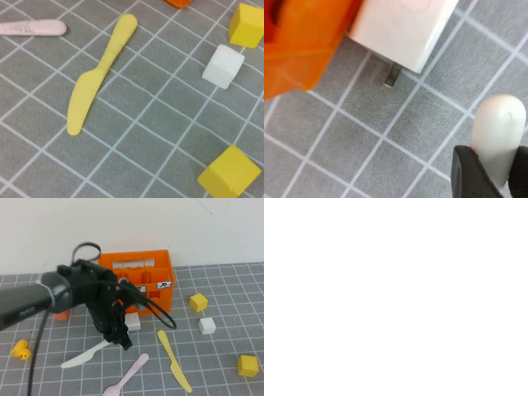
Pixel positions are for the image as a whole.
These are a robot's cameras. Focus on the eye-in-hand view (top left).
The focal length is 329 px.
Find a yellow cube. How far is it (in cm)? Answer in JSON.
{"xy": [229, 175], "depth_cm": 28.0}
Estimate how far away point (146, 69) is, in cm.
36.6
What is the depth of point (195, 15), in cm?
43.2
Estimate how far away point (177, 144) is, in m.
0.33
